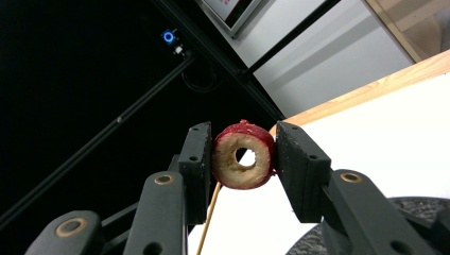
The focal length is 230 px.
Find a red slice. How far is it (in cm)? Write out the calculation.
Position in the image: (244, 135)
Opposite edges: (212, 154), (272, 154)
Size in the image = 272 - 212 = 60 px
True size ~ 2.3 cm
Distance = focal length * true size / size in the image = 230 * 2.3 / 60 = 8.8 cm
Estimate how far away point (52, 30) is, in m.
1.165
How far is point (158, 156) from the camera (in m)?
1.308
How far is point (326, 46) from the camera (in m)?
1.358
